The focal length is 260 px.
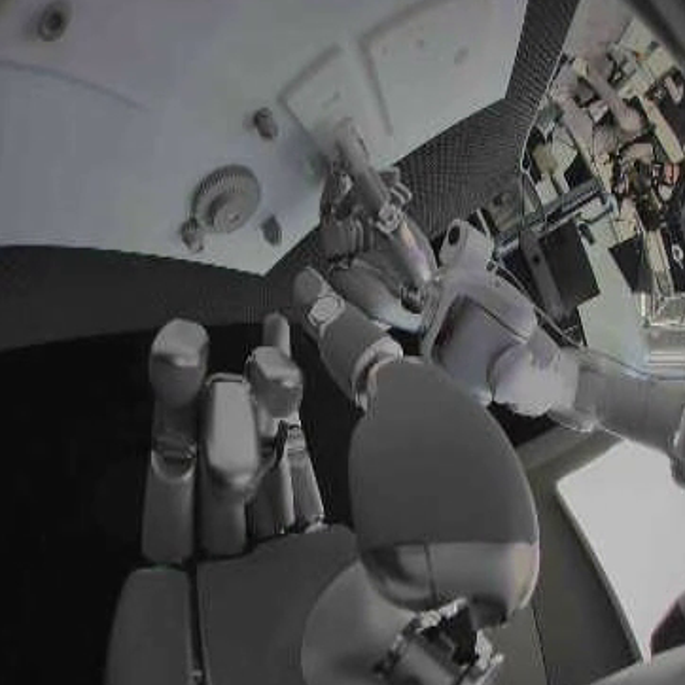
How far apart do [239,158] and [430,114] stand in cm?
20.0

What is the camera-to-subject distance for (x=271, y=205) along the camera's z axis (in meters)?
0.251

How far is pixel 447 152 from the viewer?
316mm

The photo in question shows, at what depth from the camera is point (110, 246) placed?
15.4 centimetres

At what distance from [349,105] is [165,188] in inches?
5.95

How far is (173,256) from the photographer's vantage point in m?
0.218

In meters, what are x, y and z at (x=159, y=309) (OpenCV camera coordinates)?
(-0.233, -0.041, 0.278)

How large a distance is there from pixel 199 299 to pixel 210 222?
16.3cm

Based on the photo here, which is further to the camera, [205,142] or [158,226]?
[158,226]

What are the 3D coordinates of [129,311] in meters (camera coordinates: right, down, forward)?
(-0.247, -0.037, 0.236)

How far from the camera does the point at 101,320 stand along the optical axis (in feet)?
0.686

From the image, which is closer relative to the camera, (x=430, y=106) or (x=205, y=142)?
(x=205, y=142)

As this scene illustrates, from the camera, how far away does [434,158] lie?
0.318 meters

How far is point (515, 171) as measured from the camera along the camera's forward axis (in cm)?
45.8

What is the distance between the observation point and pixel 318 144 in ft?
0.664

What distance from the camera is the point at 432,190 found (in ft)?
1.325

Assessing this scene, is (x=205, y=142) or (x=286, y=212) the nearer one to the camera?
(x=205, y=142)

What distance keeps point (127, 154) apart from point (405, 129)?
0.253m

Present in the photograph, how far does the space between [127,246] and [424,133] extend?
319mm

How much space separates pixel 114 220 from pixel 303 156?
0.166m

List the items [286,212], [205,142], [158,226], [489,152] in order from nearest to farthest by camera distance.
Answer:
[205,142] → [158,226] → [286,212] → [489,152]

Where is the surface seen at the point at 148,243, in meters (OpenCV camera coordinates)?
(-0.170, -0.076, 0.183)

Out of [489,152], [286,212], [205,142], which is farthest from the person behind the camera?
[489,152]
